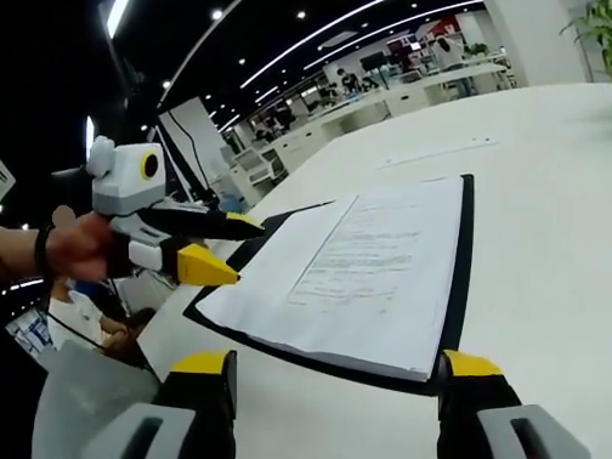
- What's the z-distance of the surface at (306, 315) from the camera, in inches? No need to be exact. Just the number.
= 10
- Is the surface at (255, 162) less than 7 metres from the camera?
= Yes
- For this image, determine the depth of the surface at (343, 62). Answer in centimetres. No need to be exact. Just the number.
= 518
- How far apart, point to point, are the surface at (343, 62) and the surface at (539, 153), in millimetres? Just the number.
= 6280
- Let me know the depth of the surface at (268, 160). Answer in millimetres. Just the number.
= 3345
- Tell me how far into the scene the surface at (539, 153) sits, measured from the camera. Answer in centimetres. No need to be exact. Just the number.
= 27
